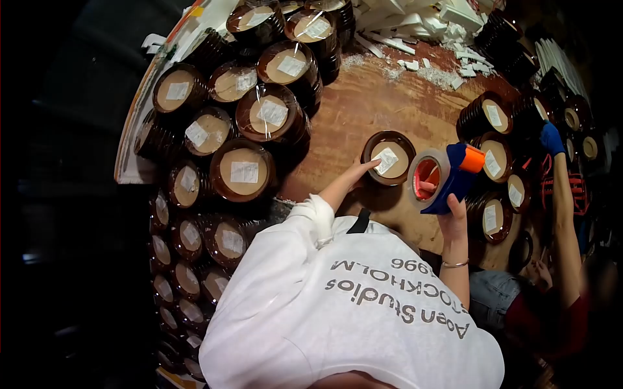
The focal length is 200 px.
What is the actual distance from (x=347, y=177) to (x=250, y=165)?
9.08 inches

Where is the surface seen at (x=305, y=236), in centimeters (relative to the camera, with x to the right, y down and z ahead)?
(-2.8, 6.8, 33.6)

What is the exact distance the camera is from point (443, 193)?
0.275m

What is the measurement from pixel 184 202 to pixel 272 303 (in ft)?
1.539

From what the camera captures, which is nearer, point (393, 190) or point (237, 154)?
point (237, 154)

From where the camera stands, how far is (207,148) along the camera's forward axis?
470 mm

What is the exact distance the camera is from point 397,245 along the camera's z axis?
12.28 inches

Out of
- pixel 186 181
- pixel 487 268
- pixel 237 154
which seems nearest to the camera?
pixel 237 154

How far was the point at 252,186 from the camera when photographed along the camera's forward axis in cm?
44.9

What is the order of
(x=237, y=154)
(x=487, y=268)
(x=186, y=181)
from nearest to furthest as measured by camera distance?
(x=237, y=154) → (x=186, y=181) → (x=487, y=268)

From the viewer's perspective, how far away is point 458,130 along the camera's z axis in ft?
1.819

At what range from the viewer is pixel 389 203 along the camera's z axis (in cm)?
59.6

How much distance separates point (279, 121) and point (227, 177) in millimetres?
182

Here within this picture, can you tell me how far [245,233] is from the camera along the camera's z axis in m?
0.462

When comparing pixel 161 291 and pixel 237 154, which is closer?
pixel 237 154

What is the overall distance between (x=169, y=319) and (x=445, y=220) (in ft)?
3.197

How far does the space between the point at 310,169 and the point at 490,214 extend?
22.99 inches

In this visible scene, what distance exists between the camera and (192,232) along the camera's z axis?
0.507 m

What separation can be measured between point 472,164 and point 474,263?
0.577m

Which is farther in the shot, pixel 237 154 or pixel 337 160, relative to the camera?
pixel 337 160

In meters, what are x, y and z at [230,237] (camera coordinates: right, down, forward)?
(-0.241, 0.110, 0.481)

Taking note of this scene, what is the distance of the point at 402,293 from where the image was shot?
0.213 metres

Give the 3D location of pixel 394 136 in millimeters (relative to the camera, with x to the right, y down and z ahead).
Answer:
(182, -147, 457)
